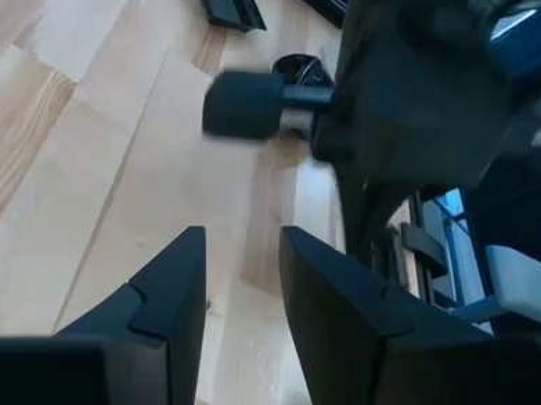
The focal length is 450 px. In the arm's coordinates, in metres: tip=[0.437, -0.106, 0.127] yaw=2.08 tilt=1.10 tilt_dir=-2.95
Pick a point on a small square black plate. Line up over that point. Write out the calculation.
Small square black plate: pixel (227, 0)
Where the gripper would land: (74, 370)
Gap right in the picture ≈ 0.073 m
Gap up in the picture ≈ 0.317 m
Picture right, in the arm's axes = (cos(yaw), sin(yaw)) = (cos(2.08), sin(2.08)) = (-0.487, 0.873)
Picture up, in the arm's axes = (-sin(yaw), cos(yaw)) = (-0.873, -0.487)
Move = gap right × picture right + gap up × picture up = 0.073 × (-0.487, 0.873) + 0.317 × (-0.873, -0.487) = (-0.312, -0.091) m
Goal = tip + move = (0.437, -0.106) + (-0.312, -0.091) = (0.125, -0.197) m
Distance to move = √((-0.312)² + (-0.091)²) = 0.325 m
Lined up before the move (within 0.02 m)? 0.325 ≥ 0.02, so no
